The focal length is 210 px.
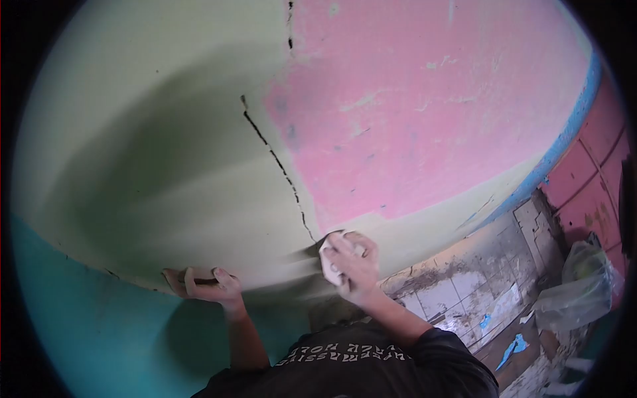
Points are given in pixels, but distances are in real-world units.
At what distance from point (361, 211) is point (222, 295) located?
0.279 meters

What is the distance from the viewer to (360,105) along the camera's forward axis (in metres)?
0.134

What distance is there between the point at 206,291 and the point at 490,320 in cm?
182.8

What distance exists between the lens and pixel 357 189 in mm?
231

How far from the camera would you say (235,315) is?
36.7cm

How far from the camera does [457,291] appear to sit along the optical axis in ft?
3.918

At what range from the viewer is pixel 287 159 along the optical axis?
16.0cm

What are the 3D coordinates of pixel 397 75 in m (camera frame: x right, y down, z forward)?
(0.054, -0.094, 0.118)

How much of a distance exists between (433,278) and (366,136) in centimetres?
150.5

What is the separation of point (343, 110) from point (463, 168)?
0.262 metres

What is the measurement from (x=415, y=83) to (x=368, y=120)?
5.1 centimetres

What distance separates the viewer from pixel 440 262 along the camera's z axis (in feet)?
4.346

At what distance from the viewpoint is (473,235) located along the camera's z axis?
53.78 inches

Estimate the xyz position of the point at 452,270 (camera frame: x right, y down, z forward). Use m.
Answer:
(0.981, 0.487, 1.277)

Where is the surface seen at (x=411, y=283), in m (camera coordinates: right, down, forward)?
(0.651, 0.565, 1.325)

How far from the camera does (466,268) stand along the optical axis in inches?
48.86

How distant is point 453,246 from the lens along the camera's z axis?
53.50 inches

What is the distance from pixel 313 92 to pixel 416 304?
154.0 centimetres
